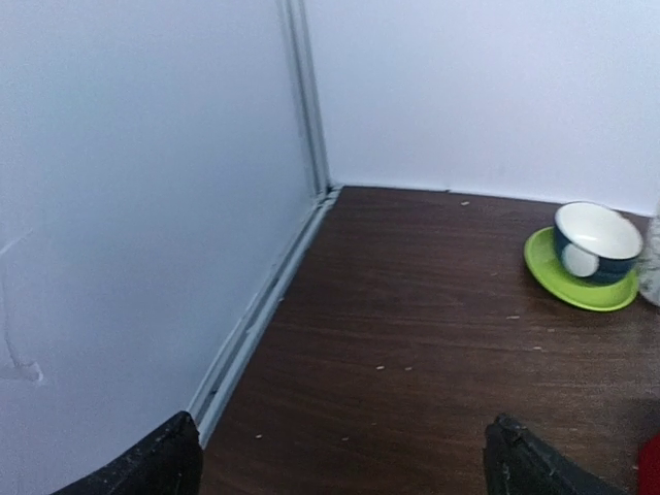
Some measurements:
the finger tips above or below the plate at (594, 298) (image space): below
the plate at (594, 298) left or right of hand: right
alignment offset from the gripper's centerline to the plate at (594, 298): right: 28.1 centimeters and down: 8.3 centimeters
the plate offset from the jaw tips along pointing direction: 20.7 centimeters
